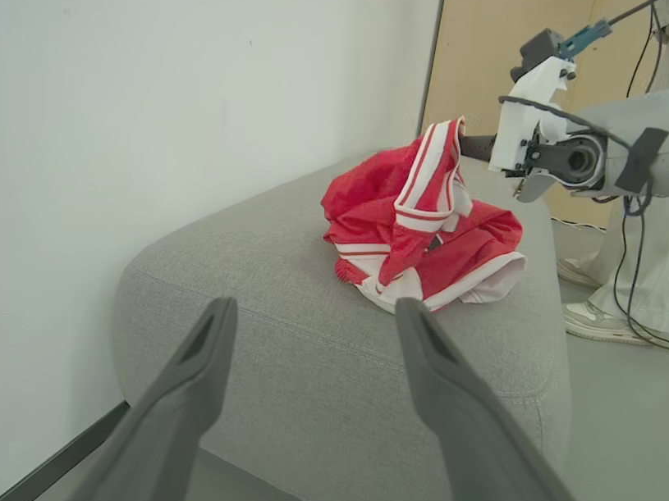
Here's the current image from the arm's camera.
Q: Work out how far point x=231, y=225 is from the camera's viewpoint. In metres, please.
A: around 0.586 m
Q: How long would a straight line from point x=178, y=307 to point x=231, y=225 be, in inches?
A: around 6.5 in
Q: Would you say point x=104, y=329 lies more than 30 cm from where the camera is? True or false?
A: true
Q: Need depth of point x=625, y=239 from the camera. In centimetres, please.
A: around 104.6 cm
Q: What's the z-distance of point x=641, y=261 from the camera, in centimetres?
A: around 97.7 cm
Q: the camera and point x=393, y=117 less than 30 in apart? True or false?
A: false
